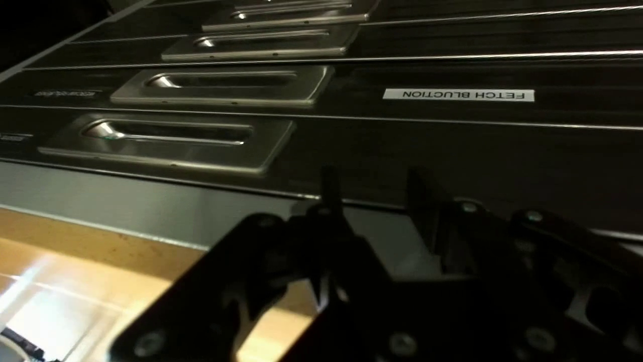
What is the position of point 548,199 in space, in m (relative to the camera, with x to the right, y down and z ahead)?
(0.090, 0.007, 0.149)

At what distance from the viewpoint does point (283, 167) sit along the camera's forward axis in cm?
19.3

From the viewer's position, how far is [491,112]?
197 mm

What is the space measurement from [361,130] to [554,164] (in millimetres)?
94

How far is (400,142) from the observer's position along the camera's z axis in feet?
0.63

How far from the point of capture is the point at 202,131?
24.0 cm

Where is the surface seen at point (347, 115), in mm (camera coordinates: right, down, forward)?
(14, -40, 218)

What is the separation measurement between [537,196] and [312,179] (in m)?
0.10

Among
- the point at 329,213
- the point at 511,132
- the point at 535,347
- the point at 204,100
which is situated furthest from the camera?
the point at 204,100

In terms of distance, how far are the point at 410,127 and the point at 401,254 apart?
0.274ft

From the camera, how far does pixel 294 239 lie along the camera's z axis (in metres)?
0.12

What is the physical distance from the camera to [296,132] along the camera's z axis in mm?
215

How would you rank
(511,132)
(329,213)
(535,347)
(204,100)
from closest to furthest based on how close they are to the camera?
(535,347) < (329,213) < (511,132) < (204,100)

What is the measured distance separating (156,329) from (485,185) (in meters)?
0.14

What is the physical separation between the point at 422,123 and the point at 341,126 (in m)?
0.04

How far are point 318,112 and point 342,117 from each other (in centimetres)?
1.8

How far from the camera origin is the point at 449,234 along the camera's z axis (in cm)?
12.1

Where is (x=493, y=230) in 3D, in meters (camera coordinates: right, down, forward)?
(0.050, 0.014, 0.108)

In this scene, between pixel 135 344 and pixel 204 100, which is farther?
pixel 204 100

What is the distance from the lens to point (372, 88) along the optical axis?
238 mm

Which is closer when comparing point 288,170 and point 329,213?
point 329,213

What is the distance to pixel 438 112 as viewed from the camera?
0.20 metres
